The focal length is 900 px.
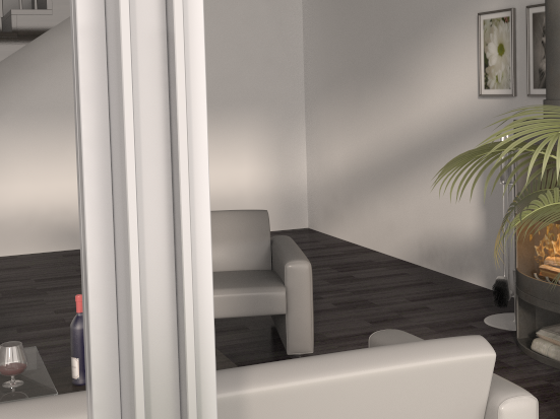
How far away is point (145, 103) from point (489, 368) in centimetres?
144

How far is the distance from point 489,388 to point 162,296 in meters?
1.31

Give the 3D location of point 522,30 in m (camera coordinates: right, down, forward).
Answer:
(1.56, -1.15, 5.71)

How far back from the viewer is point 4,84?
7.99 meters

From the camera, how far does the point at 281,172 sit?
908 centimetres

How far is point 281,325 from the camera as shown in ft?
16.6

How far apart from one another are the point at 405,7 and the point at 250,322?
2946 millimetres

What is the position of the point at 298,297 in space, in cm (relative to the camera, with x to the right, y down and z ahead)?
(10, 46, 481)

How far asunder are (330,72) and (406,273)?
239 centimetres

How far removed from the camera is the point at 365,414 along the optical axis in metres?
2.53

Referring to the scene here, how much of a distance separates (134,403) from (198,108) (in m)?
0.56

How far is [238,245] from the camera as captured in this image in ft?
17.6

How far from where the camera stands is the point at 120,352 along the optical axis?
1785 millimetres

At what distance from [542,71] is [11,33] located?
405 centimetres

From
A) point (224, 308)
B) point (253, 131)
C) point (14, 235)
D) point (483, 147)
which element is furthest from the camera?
point (253, 131)

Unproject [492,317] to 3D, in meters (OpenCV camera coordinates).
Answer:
(1.30, 0.66, 5.58)

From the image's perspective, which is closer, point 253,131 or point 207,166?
point 207,166

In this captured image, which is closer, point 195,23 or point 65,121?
point 195,23

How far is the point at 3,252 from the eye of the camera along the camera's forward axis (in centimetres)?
817

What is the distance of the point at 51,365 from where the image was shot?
193 inches

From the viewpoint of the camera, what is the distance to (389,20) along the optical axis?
731 centimetres

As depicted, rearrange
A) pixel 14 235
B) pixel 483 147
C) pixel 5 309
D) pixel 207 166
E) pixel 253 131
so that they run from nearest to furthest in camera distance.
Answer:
pixel 207 166 < pixel 483 147 < pixel 5 309 < pixel 14 235 < pixel 253 131

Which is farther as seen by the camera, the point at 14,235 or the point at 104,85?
the point at 14,235
